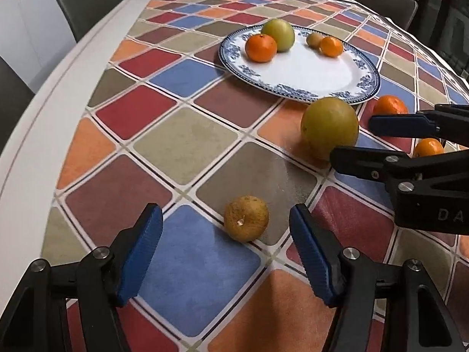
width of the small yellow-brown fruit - 2.7 cm.
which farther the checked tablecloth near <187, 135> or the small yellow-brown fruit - The checked tablecloth.
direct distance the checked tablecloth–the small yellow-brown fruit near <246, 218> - 10.0 cm.
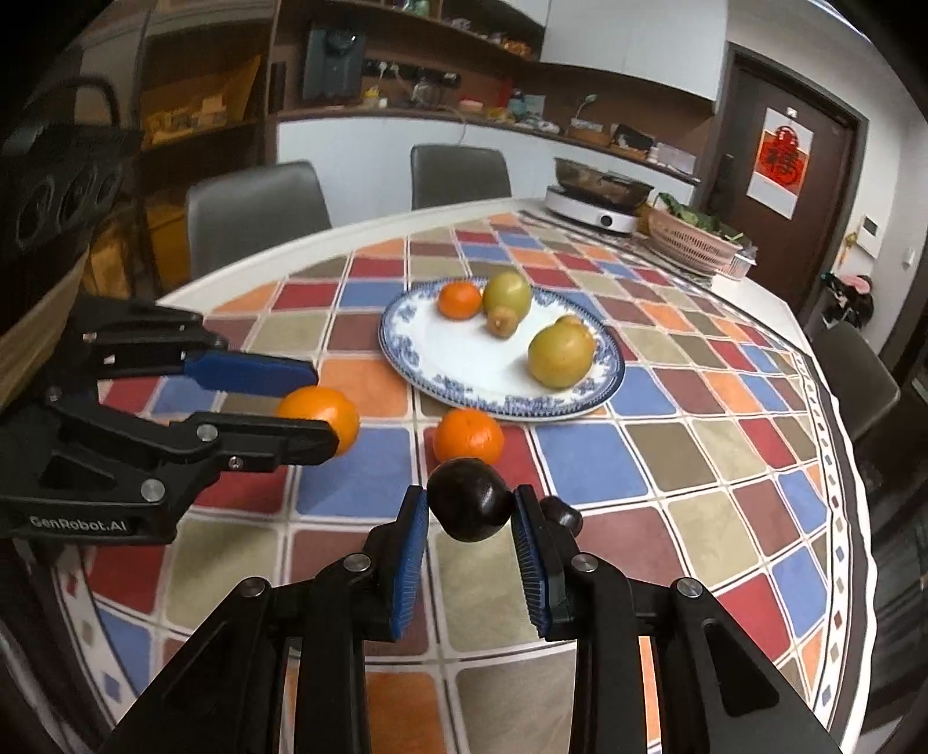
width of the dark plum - 2.5 cm.
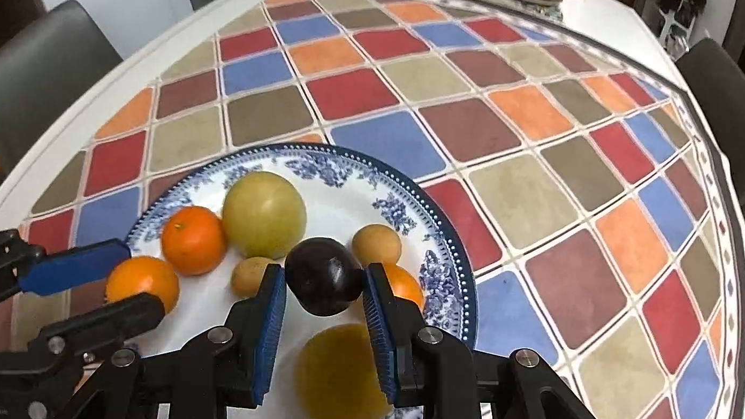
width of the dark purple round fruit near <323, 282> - 2.6 cm.
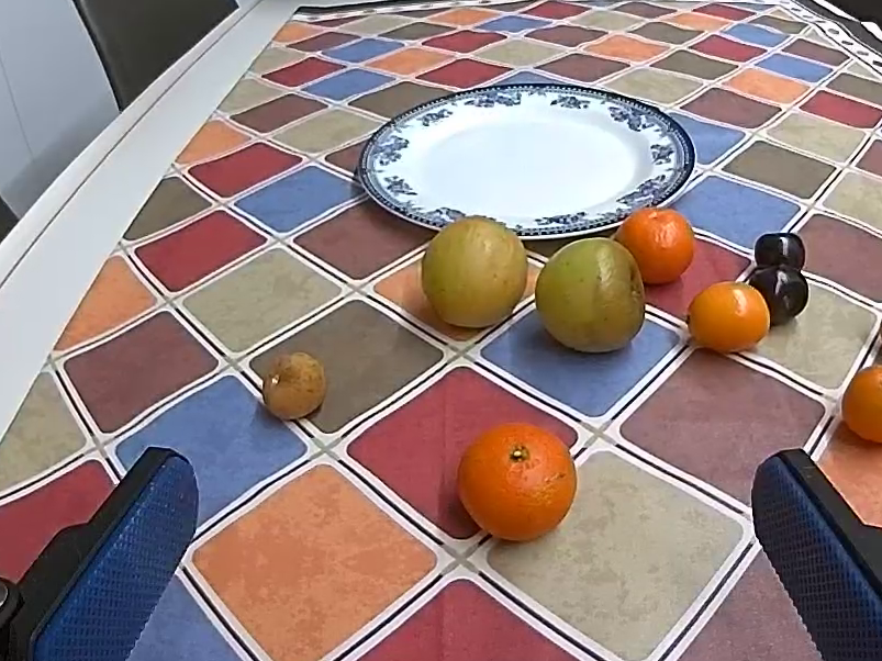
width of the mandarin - 4.0 cm.
